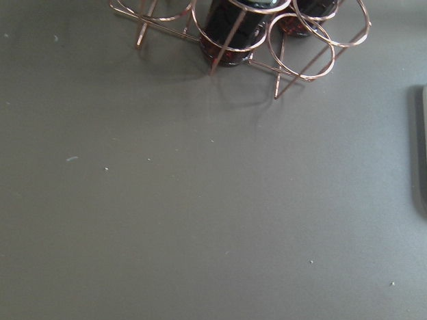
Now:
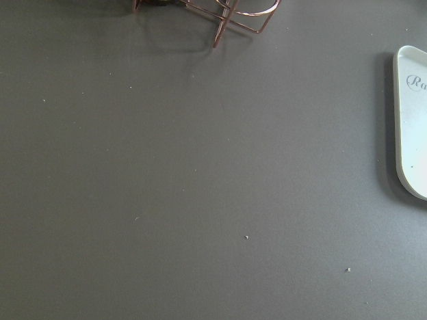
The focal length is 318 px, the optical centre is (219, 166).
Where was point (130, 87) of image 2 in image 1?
[212, 141]
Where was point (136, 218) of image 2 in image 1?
[227, 251]
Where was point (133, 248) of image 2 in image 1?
[227, 276]
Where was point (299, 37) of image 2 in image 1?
[342, 80]
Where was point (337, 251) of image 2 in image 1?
[382, 269]
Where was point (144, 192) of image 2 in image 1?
[231, 229]
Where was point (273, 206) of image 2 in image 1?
[330, 234]
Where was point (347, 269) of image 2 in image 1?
[392, 283]
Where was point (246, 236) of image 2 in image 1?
[311, 261]
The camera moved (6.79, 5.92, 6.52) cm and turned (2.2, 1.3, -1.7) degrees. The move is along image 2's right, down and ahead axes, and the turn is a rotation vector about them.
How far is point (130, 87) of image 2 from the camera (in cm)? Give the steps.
Match in image 1: (212, 141)
Lens distortion: small
Corrected for the turn = (212, 141) rotated by (-2.2, -1.3, 1.7) degrees = (205, 153)
Shift in x = 205 - 130 = 75 px
Pixels from centre = 205 - 219 = -14 px
Depth = (focal length · move right - pixels from centre · move ahead) / shift = (318 · 6.79 - (-14) · 6.52) / 75 = (2159.22 - (-91.28)) / 75 = 2250.5 / 75 = 30.0 cm
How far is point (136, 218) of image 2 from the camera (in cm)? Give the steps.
Match in image 1: (227, 251)
Lens distortion: small
Corrected for the turn = (227, 251) rotated by (-2.2, -1.3, 1.7) degrees = (217, 264)
Shift in x = 217 - 136 = 81 px
Pixels from centre = 217 - 219 = -2 px
Depth = (focal length · move right - pixels from centre · move ahead) / shift = (318 · 6.79 - (-2) · 6.52) / 81 = (2159.22 - (-13.04)) / 81 = 2172.26 / 81 = 26.8 cm
